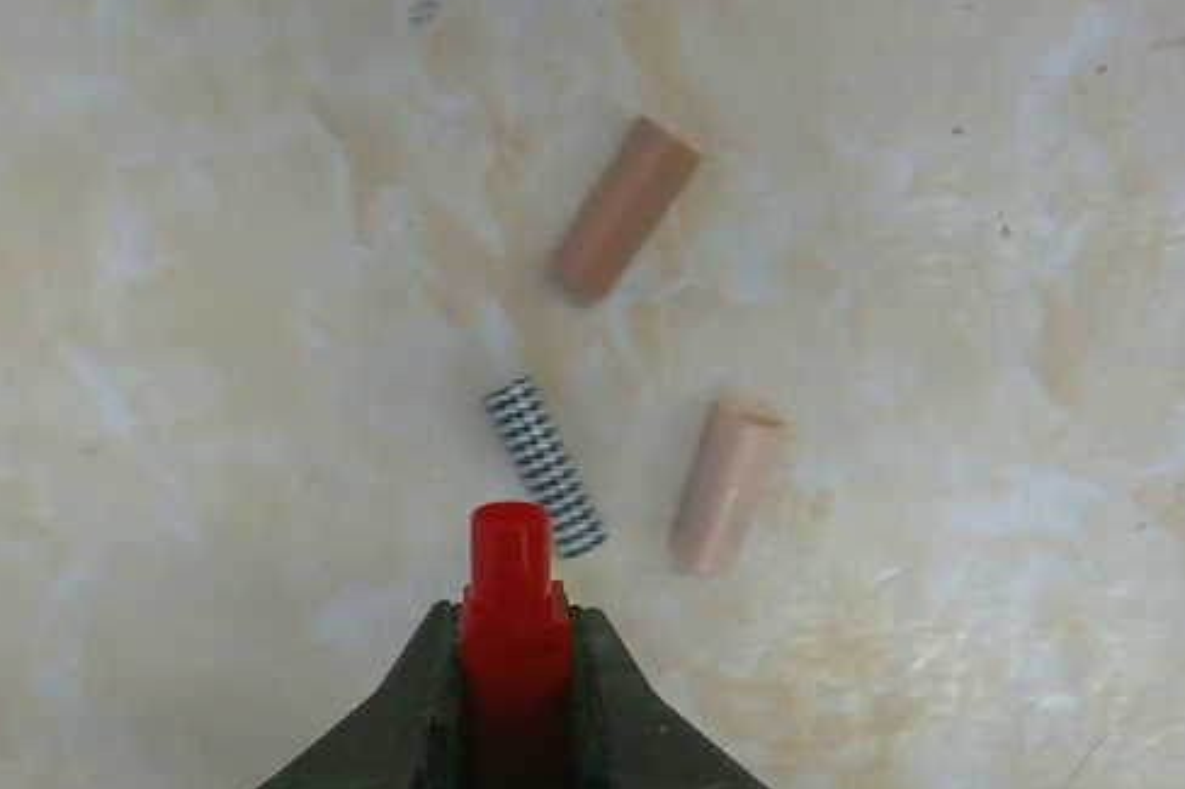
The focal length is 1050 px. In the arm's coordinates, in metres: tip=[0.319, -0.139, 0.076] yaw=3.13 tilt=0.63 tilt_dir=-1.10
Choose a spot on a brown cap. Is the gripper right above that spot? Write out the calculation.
Brown cap: at (651, 168)
Where the gripper would land: (622, 511)
Gap right in the image ≈ 0.004 m
Gap up in the image ≈ 0.063 m
Image right, in the arm's axes = (cos(yaw), sin(yaw)) = (cos(3.13), sin(3.13)) = (-1.000, 0.012)
Image up, in the arm's axes = (-sin(yaw), cos(yaw)) = (-0.012, -1.000)
Move = gap right × image right + gap up × image up = 0.004 × (-1.000, 0.012) + 0.063 × (-0.012, -1.000) = (-0.005, -0.063) m
Target = tip + move = (0.319, -0.139) + (-0.005, -0.063) = (0.314, -0.202) m
Length of the move = √((-0.005)² + (-0.063)²) = 0.063 m
Lined up (within 0.02 m)? 0.063 ≥ 0.02, so no
